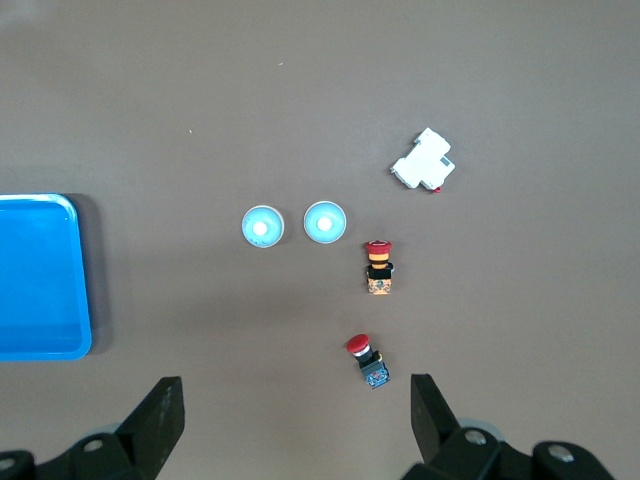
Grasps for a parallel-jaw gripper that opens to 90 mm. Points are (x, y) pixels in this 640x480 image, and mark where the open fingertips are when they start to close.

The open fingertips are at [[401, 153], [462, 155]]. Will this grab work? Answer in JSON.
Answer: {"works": false, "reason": "slips"}

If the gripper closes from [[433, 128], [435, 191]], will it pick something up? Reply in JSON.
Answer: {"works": true}

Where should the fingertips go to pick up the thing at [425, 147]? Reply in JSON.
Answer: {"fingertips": [[403, 147], [446, 184]]}

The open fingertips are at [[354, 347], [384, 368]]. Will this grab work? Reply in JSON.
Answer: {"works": false, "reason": "too_narrow"}

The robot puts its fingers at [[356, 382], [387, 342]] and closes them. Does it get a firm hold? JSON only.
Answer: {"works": true}

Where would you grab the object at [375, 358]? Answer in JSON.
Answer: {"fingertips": [[353, 366], [385, 348]]}

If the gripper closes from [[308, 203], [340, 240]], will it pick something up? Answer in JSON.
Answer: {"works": true}

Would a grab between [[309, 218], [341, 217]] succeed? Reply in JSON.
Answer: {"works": false, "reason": "too_narrow"}

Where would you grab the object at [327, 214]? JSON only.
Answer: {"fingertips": [[300, 210], [350, 231]]}

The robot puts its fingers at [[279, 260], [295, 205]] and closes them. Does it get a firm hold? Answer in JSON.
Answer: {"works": false, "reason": "slips"}

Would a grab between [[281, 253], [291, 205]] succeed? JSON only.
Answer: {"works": false, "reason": "slips"}

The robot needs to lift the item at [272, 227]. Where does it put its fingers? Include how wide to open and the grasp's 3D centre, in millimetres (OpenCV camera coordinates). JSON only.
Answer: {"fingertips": [[252, 202], [277, 249]], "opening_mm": 80, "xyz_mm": [-86, -24, 586]}

